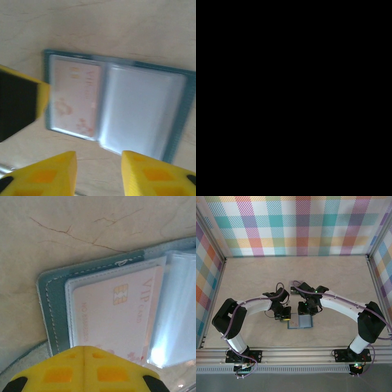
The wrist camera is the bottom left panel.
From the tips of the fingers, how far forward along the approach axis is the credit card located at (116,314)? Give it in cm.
1.7 cm.
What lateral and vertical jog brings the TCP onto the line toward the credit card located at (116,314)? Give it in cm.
Right: 1.8 cm, then up: 1.4 cm.
